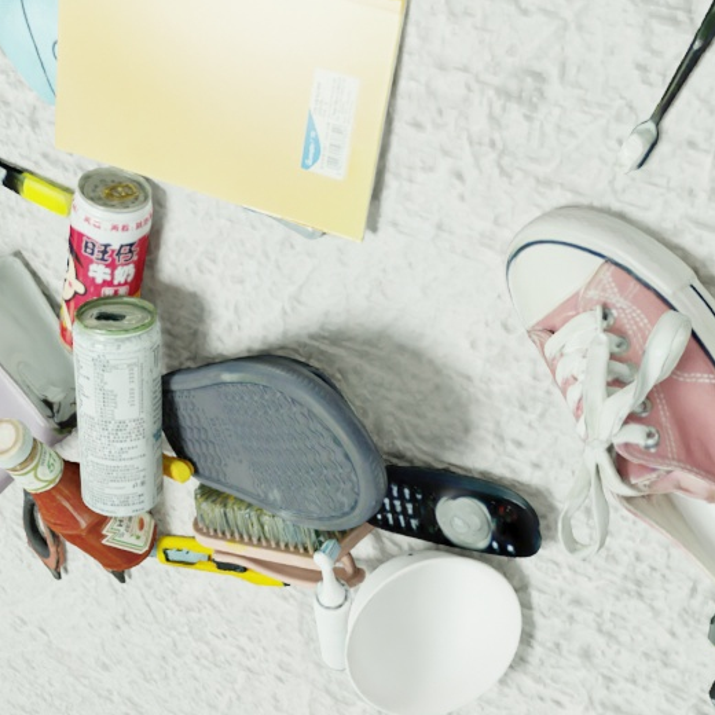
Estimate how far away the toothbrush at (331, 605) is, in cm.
84.2
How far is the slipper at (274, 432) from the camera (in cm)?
82.0
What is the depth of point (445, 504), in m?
0.785
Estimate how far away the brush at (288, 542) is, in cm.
88.6
